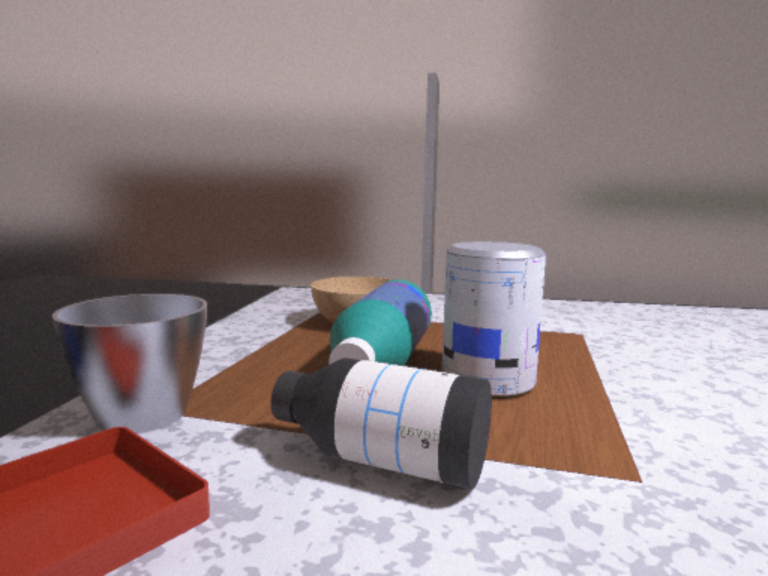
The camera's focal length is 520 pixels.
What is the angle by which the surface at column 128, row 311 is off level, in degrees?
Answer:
Roughly 83°
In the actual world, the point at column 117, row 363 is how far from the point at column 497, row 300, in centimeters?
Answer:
Roughly 25 centimetres
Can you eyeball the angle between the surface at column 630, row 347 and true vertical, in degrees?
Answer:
Roughly 90°
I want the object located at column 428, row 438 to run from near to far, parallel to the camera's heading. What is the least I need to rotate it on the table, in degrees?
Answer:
Roughly 68°
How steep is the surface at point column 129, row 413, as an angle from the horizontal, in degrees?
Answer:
Roughly 73°
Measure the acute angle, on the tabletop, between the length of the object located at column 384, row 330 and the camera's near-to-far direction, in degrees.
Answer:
Roughly 14°
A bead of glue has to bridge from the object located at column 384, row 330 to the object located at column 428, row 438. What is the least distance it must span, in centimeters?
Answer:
Roughly 3 centimetres
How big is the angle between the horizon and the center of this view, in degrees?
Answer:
Roughly 11°
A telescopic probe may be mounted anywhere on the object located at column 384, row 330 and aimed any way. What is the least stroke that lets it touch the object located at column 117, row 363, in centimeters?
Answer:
Roughly 9 centimetres
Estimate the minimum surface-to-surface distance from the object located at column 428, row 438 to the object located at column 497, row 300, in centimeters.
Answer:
Roughly 8 centimetres
